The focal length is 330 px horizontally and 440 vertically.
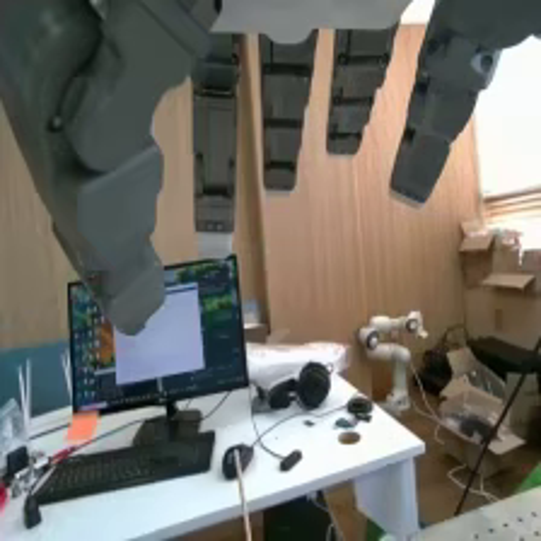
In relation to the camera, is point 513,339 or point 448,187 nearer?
point 513,339

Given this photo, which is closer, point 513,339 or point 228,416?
point 228,416

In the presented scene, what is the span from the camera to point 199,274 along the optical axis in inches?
42.33

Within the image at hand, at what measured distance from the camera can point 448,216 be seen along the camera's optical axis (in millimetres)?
3112

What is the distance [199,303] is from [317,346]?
46.1 centimetres

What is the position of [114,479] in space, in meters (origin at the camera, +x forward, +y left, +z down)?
(0.824, 0.400, 0.397)

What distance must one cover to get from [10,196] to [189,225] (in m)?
1.31

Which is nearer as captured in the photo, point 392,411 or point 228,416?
point 228,416

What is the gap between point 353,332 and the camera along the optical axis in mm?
2823

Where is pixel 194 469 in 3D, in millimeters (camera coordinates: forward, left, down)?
(830, 201, 380)

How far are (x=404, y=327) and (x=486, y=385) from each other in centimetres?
63.8

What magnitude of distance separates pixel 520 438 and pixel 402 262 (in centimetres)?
135.4

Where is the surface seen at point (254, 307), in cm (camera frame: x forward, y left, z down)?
(279.5, 16.2, 24.4)

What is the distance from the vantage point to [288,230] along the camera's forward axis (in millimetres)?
2690

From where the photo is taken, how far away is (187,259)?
2.71m

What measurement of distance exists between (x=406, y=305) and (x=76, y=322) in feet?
8.83

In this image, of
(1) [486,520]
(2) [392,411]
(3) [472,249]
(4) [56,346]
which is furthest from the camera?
(3) [472,249]

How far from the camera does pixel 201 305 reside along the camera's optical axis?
1065mm

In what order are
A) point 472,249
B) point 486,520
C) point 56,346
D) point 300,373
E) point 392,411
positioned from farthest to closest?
point 472,249 > point 392,411 > point 56,346 > point 300,373 > point 486,520

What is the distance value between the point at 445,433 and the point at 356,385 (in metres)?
0.77

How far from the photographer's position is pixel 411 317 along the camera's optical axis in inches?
106.39

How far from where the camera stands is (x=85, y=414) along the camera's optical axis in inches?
39.90

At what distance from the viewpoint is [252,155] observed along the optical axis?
9.045ft
